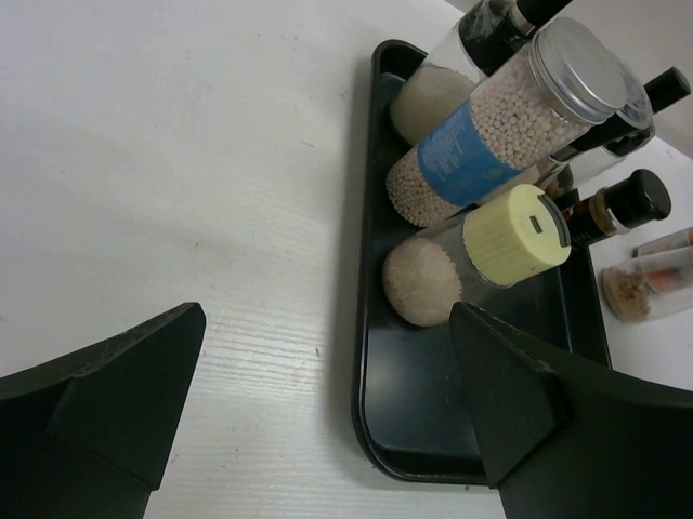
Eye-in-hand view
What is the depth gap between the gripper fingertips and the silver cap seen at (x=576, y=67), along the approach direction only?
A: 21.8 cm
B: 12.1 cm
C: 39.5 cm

B

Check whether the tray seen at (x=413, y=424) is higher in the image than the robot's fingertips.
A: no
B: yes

A

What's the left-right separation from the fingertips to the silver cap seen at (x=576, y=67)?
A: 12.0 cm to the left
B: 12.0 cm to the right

B

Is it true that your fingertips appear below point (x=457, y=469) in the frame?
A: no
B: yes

A

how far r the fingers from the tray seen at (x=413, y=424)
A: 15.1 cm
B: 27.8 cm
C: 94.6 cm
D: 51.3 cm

A

